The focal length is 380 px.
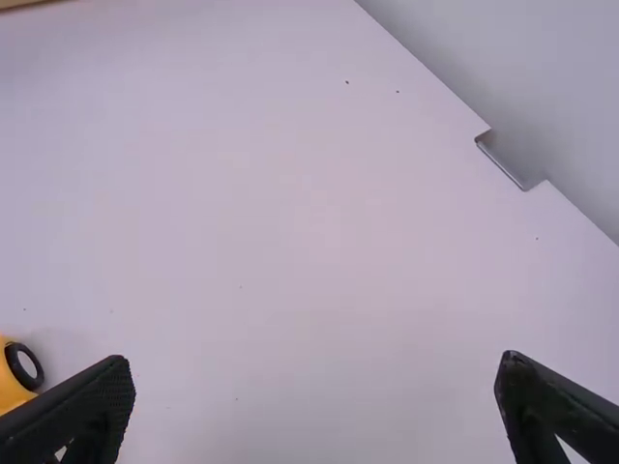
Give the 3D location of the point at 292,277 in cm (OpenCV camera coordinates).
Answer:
(-1.2, 2.7, 25.3)

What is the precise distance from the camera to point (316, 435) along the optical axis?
0.21 m

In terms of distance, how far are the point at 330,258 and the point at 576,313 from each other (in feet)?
0.60

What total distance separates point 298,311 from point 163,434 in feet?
0.33

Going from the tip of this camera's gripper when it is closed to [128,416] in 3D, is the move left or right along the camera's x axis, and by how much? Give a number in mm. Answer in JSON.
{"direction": "left", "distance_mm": 46}

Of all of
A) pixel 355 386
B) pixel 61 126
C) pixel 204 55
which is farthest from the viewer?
pixel 204 55

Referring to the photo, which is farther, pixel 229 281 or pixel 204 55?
pixel 204 55

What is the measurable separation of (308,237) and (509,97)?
238 mm

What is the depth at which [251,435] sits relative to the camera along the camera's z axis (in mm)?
206

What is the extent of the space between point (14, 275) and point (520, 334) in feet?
1.07

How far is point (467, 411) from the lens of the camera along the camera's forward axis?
0.746 feet

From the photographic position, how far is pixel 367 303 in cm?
25.2

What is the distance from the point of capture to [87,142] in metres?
0.28

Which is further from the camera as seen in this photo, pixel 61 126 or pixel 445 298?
pixel 61 126

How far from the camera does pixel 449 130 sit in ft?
1.12

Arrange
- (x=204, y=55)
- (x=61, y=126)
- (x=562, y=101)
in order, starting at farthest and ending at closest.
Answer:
(x=204, y=55) → (x=562, y=101) → (x=61, y=126)

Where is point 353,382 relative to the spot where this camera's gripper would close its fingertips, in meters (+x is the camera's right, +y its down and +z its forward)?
(0.025, 0.053, 0.132)

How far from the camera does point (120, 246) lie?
0.810 feet

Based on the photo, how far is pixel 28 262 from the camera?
0.767ft

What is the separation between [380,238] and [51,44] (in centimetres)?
32.4

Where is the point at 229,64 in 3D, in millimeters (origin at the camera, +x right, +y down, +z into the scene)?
(-73, -156, 341)

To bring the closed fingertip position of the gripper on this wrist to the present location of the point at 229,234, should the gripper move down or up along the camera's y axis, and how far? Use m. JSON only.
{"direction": "up", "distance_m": 0.036}

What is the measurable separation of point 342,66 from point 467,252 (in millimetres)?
211

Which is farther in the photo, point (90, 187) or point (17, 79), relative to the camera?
point (17, 79)

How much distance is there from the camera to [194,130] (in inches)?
11.81

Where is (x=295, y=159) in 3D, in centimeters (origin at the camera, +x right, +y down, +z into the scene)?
(-1.2, -6.1, 30.0)

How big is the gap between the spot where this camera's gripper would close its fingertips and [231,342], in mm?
145
